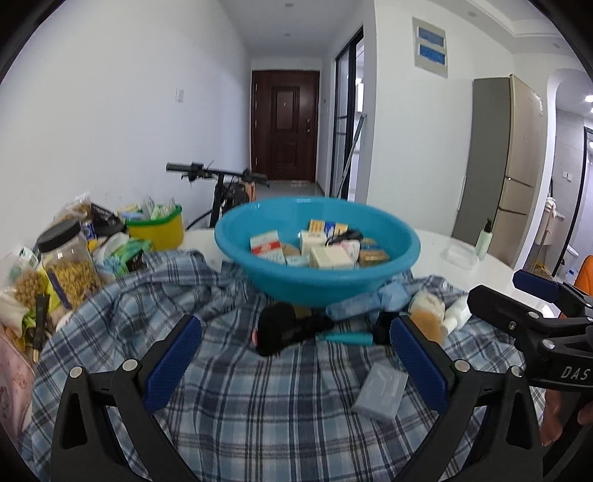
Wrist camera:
| closer to camera (point column 164, row 211 vs point column 287, row 58) | point column 164, row 211 |
| nearer of point column 309, row 258 and point column 310, row 412 | point column 310, row 412 |
| point column 312, row 192 depth from viewpoint (inches) | 143.4 |
| depth reading for point column 337, row 166 (inches) | 115.6 |
| sensor-to-point column 168, row 203 distance (inches) | 18.2 |
